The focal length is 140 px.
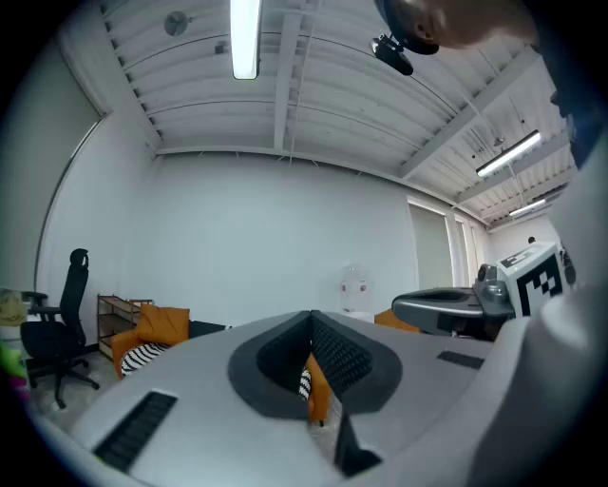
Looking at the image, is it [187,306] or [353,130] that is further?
[353,130]

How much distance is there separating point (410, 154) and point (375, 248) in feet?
5.082

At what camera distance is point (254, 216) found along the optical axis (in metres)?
1.474

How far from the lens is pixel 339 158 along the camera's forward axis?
5.657ft

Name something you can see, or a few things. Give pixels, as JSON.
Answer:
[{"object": "sofa", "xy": [153, 336]}]

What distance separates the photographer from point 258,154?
5.532 feet

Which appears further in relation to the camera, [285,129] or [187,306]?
[285,129]

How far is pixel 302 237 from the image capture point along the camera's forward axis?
152.0 cm

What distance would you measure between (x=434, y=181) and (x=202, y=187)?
12.059ft

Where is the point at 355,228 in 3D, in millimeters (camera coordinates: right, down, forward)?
(595, -161, 1677)

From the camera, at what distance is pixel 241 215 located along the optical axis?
1.452 metres

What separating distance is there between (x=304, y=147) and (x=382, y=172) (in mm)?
1165

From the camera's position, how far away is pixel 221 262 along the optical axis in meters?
1.306

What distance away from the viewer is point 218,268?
1.285 meters

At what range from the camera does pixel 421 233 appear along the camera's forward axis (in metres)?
1.973

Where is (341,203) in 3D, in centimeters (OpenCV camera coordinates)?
(43.7, -48.8, 173.0)

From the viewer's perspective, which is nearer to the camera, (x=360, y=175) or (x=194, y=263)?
(x=194, y=263)

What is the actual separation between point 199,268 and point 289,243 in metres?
0.963
